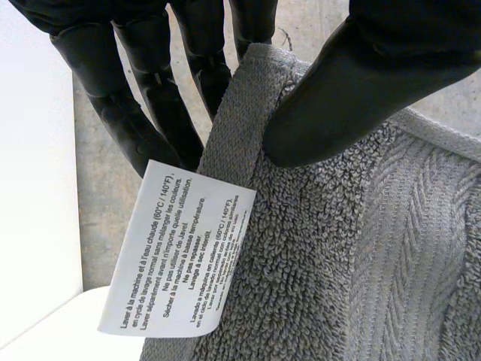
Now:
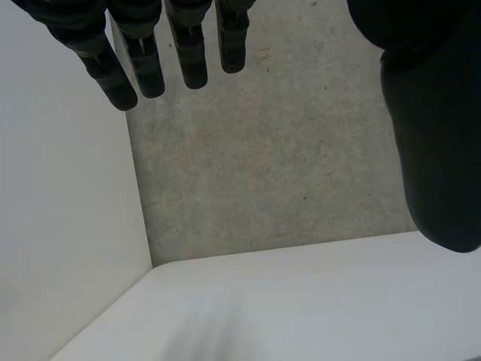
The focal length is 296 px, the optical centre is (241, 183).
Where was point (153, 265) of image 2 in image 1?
[84, 289]
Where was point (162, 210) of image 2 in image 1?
[101, 232]
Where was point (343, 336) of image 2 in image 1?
out of view
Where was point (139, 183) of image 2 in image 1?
[80, 201]
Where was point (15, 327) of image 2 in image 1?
out of view
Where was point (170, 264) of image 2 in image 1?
[103, 288]
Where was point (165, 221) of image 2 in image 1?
[103, 243]
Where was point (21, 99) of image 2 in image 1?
out of view
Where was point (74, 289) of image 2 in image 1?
out of view
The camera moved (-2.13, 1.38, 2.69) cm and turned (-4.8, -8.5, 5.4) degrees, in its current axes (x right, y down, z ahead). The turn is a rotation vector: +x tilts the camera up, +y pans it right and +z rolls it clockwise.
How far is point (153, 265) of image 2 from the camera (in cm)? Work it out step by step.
Same point in image 1: (84, 289)
Lens distortion: small
Corrected for the turn = (84, 289) rotated by (4.8, 8.5, -5.4) degrees = (148, 267)
Disparity in x = 148 - 153 = -5 px, too small to triangulate
Depth by eye ≈ 67.2 cm
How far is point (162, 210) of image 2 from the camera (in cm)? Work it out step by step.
Same point in image 1: (101, 232)
Lens distortion: small
Corrected for the turn = (101, 232) rotated by (4.8, 8.5, -5.4) degrees = (156, 215)
Disparity in x = 156 - 162 = -6 px, too small to triangulate
Depth by eye ≈ 66.1 cm
